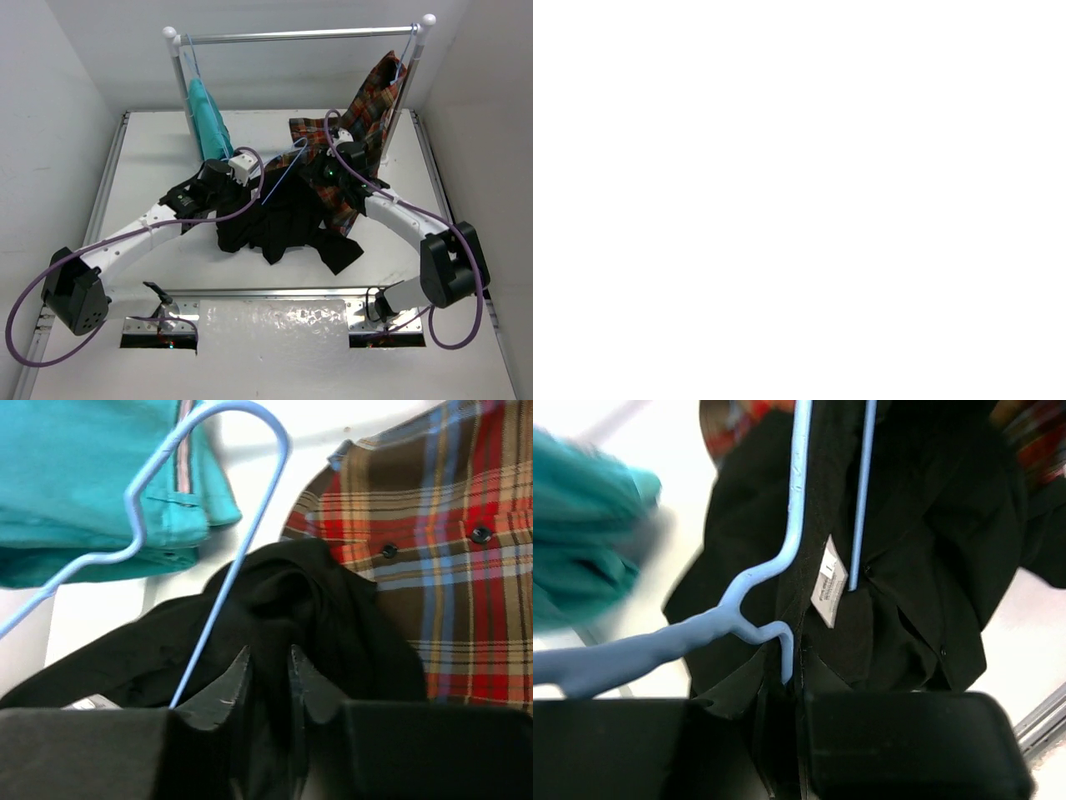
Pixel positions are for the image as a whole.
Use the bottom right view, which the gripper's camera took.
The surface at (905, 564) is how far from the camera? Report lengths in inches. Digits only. 9
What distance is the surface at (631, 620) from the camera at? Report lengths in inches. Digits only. 12
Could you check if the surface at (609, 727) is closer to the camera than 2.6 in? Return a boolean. true
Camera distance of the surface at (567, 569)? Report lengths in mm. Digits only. 223
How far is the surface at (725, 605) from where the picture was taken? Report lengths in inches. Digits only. 4
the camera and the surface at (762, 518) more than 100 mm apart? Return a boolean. true
